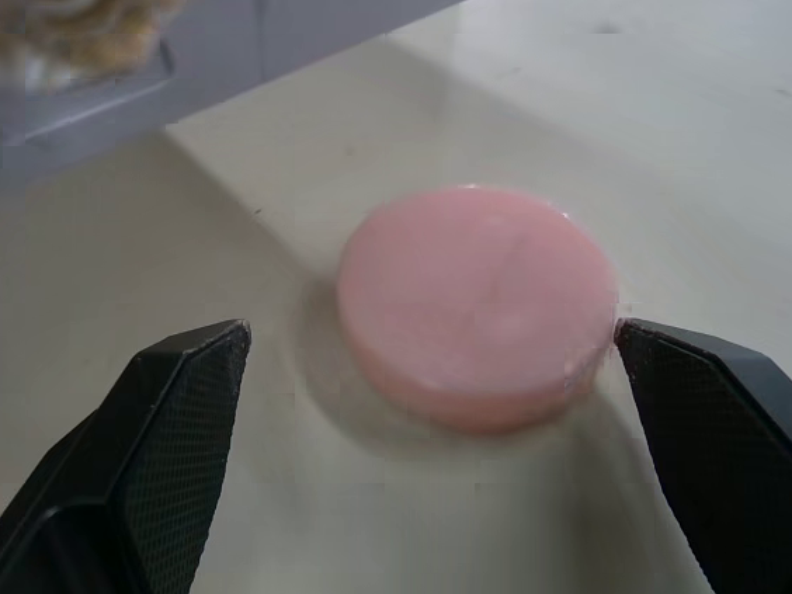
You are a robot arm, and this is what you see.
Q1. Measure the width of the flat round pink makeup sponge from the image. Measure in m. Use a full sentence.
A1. The flat round pink makeup sponge is approximately 0.050 meters in width.

